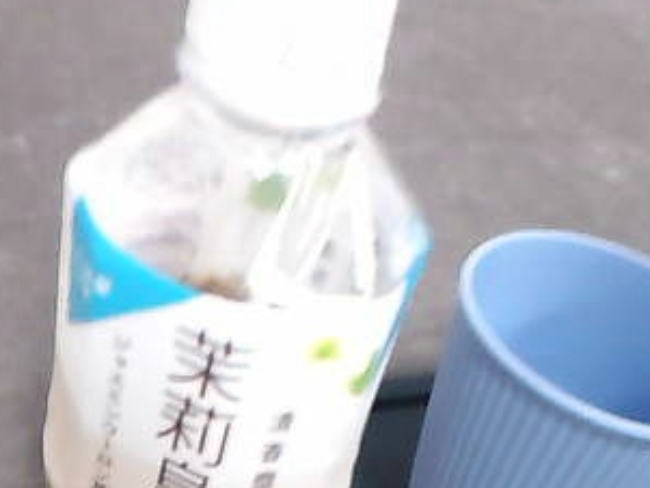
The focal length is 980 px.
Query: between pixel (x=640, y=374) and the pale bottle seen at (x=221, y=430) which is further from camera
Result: pixel (x=640, y=374)
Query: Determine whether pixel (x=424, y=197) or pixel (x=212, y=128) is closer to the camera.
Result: pixel (x=212, y=128)
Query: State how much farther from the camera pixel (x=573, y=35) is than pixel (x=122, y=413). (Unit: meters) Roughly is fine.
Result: approximately 0.59 meters
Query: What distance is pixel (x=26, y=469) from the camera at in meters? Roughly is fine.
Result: approximately 0.32 meters
